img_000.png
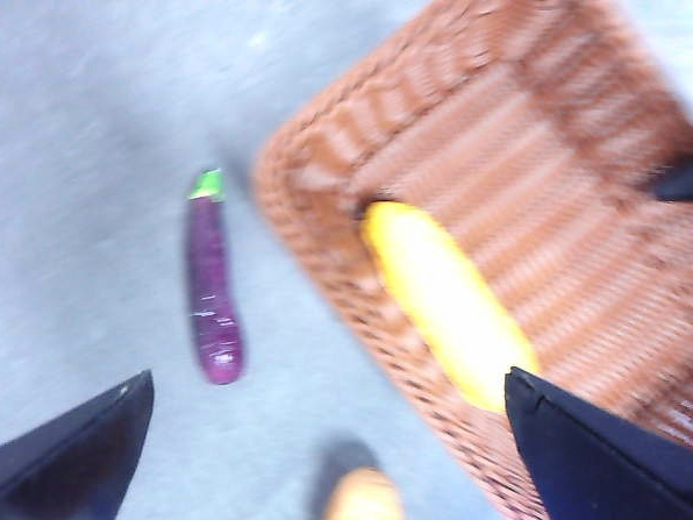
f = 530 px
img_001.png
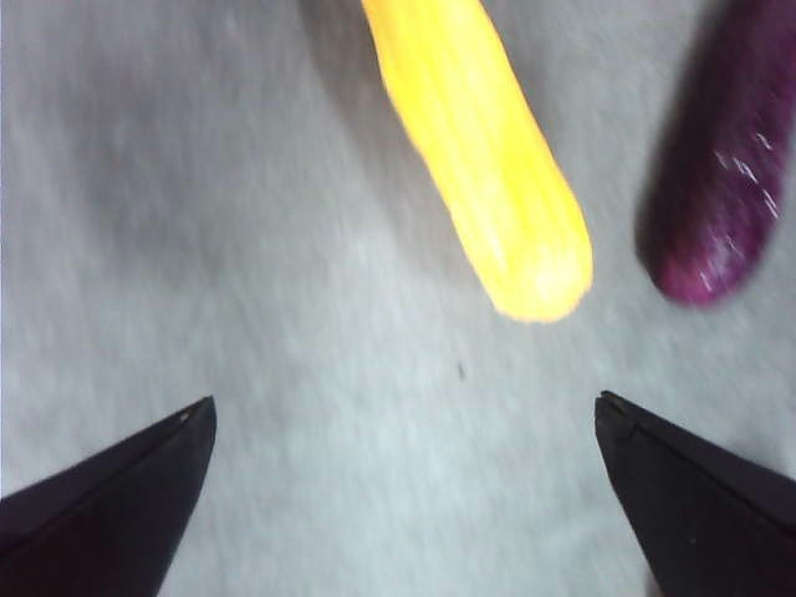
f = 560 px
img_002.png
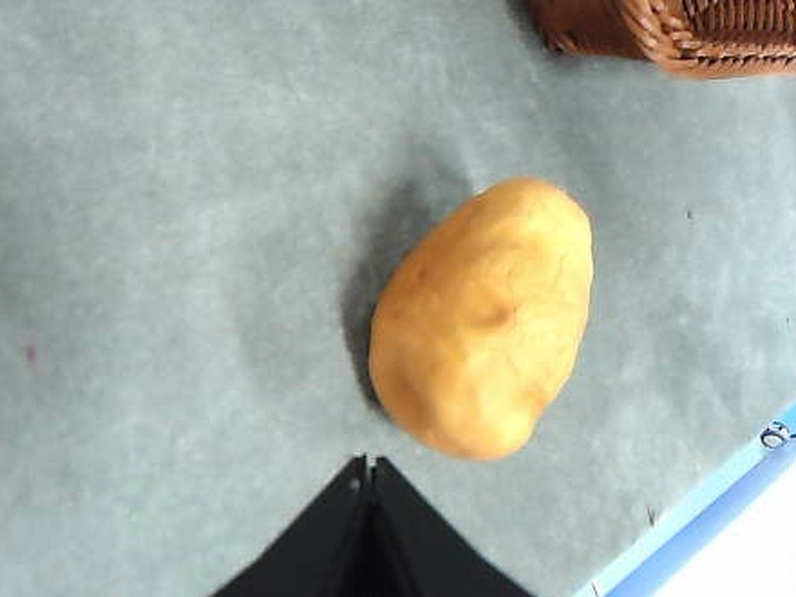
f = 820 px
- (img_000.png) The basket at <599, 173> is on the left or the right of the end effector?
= right
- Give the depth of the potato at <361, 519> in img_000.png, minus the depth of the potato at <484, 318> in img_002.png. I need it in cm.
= 12.8
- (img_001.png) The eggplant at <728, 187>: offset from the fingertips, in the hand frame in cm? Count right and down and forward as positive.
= (11.9, -3.7, 9.6)
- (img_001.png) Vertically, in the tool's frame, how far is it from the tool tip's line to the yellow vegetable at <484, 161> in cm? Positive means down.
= -4.9
